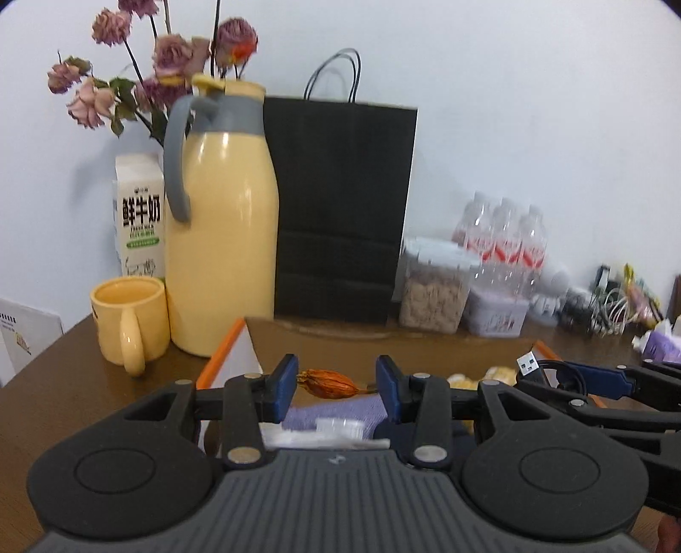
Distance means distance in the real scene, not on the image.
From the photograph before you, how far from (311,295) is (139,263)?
0.264 metres

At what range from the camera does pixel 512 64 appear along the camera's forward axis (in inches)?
17.81

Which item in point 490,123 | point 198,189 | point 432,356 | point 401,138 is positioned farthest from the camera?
point 490,123

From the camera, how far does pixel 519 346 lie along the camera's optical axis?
315 millimetres

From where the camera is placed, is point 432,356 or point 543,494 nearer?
point 543,494

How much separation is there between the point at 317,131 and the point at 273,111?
0.242ft

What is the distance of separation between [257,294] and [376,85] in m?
0.414

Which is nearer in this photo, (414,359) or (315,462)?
(315,462)

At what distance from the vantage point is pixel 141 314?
0.288m

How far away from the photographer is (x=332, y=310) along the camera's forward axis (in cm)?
48.3

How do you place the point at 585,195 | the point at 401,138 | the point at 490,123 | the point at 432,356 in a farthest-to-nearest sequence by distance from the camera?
1. the point at 585,195
2. the point at 490,123
3. the point at 401,138
4. the point at 432,356

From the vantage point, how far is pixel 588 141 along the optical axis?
0.495 m

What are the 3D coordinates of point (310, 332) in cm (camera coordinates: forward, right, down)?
(30.7, -2.7, 4.6)

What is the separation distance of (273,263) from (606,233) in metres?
0.763

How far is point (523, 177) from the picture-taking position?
530 mm

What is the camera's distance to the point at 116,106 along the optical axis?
0.318 meters

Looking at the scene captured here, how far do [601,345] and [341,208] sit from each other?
579 millimetres

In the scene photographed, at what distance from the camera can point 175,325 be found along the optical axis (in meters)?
0.339

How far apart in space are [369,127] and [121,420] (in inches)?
17.20

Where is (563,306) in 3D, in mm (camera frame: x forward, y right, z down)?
(575, 498, 48)

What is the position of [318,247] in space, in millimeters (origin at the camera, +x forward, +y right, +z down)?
(460, -29, -53)

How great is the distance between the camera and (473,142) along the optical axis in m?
0.512

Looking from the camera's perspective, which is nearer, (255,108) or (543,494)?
(543,494)
